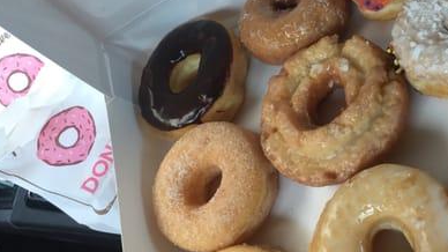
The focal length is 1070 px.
Which is nearer in depth, the spot at pixel x=73, y=116 or the chocolate frosted donut @ x=193, y=76? chocolate frosted donut @ x=193, y=76
Give me the range from the camera to the spot at pixel x=408, y=197. Answer in centimetres. 57.0
What's the depth of the spot at pixel x=358, y=158 in this frame? Answer in centimetres. 60.6
How far away does the spot at pixel x=338, y=223 sit from the point where this was shot? Answer in centimetres. 58.6
Give me the direct distance from the chocolate frosted donut @ x=193, y=76 to the spot at pixel x=358, y=158. Answer in centimetres. 15.7
Tell me the distance between the spot at pixel x=73, y=116 and the spot at pixel x=338, y=223. Answer in centimetres. 31.2
